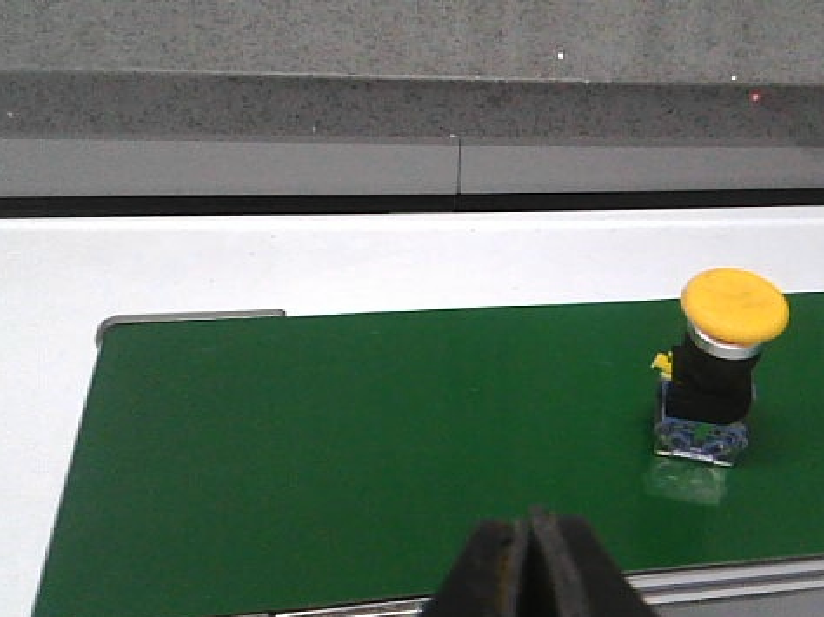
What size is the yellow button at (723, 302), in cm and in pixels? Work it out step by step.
True size ~ 3.7 cm
Opposite edges: (684, 293), (788, 319)
Size in pixels = sqrt((788 - 684)**2 + (319 - 293)**2) = 107 px
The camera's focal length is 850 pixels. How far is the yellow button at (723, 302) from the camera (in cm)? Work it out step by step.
Distance = focal length * true size / size in pixels = 850 * 3.7 / 107 = 29.4 cm
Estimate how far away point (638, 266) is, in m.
0.552
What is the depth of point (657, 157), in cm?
58.1
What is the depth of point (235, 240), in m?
0.535
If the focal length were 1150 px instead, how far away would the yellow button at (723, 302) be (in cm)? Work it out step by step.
Distance = focal length * true size / size in pixels = 1150 * 3.7 / 107 = 39.8 cm
